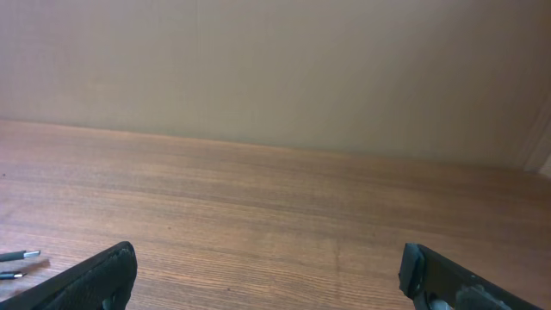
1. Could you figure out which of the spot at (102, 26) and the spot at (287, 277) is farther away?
The spot at (102, 26) is more distant.
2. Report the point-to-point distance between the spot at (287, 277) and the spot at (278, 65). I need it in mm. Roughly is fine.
About 407 mm.
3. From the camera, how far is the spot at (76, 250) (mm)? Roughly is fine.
Roughly 327 mm.
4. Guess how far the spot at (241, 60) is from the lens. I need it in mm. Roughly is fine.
It's 569 mm away.
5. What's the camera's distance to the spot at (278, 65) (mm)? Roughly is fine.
It's roughly 566 mm from the lens.
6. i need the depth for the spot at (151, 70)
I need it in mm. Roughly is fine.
It's roughly 596 mm from the lens.
